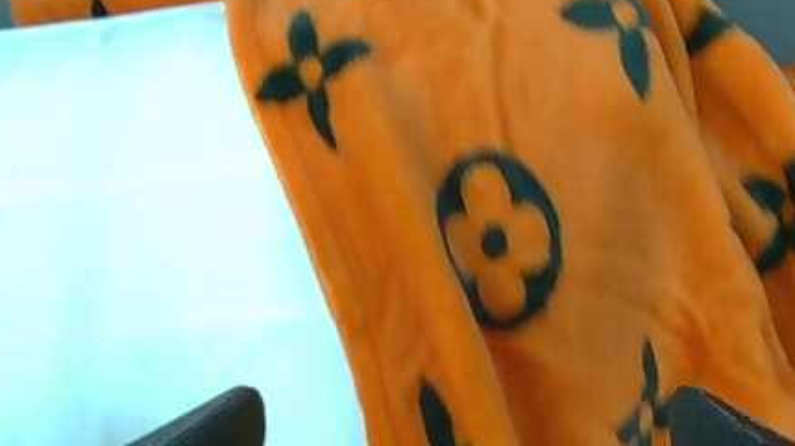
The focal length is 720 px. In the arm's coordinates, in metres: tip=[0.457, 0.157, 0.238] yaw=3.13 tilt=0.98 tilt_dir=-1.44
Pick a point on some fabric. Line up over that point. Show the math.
Fabric: pixel (577, 206)
Where the gripper would land: (538, 388)
Gap right in the image ≈ 0.014 m
Gap up in the image ≈ 0.066 m
Image right, in the arm's axes = (cos(yaw), sin(yaw)) = (cos(3.13), sin(3.13)) = (-1.000, 0.012)
Image up, in the arm's axes = (-sin(yaw), cos(yaw)) = (-0.012, -1.000)
Move = gap right · image right + gap up · image up = 0.014 · (-1.000, 0.012) + 0.066 · (-0.012, -1.000) = (-0.015, -0.066) m
Target = tip + move = (0.457, 0.157) + (-0.015, -0.066) = (0.442, 0.091) m
Length of the move = √((-0.015)² + (-0.066)²) = 0.068 m
Lined up before moving (within 0.02 m)? 0.068 ≥ 0.02, so no
